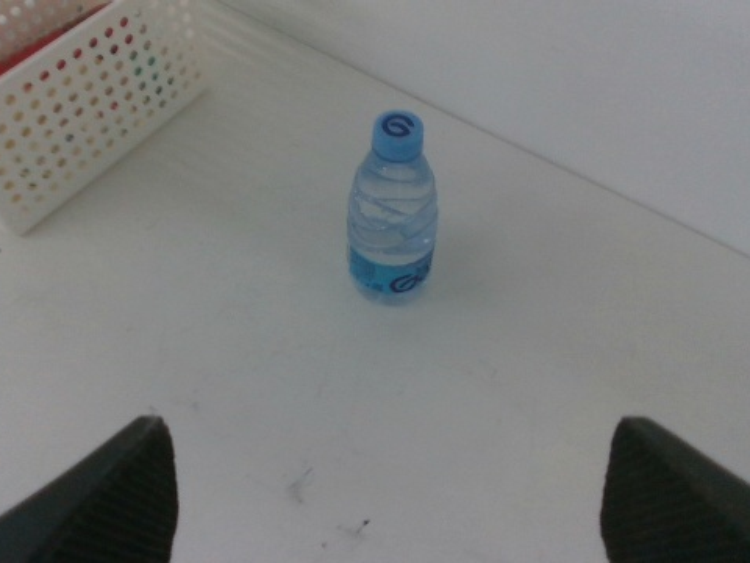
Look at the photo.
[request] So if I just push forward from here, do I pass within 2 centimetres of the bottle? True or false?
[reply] false
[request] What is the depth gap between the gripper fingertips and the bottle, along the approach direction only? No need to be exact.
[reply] 36 centimetres
